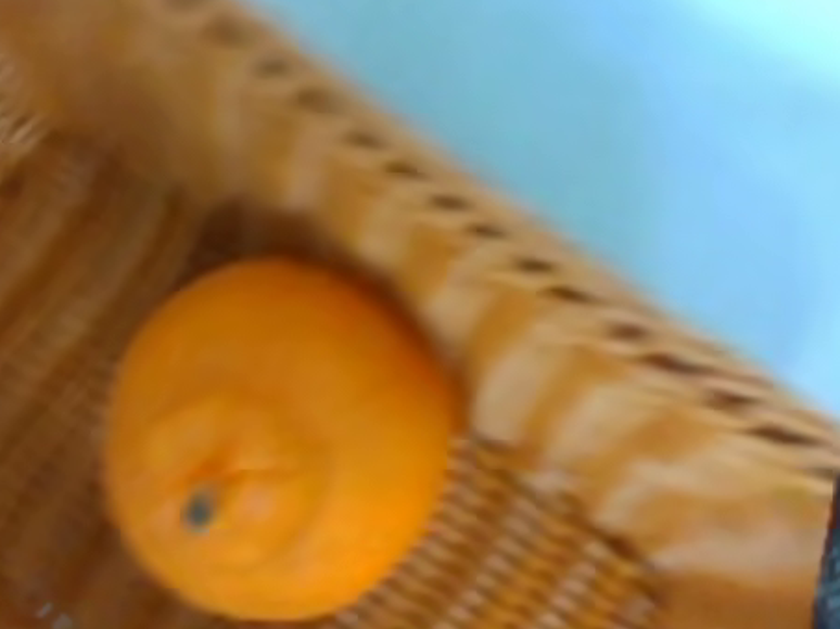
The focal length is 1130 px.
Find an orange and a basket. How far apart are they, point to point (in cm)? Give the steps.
Orange: at (286, 410), depth ≈ 23.6 cm
Basket: at (30, 123), depth ≈ 29.2 cm
Offset in the image plane ≈ 9.7 cm
Depth offset = 29.2 - 23.6 = 5.6 cm
Total distance = √(offset in the image plane² + depth offset²) = √(9.7² + 5.6²) = 11.2 cm
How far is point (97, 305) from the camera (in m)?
0.294
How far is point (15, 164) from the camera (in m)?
0.297
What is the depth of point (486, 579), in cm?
28.8
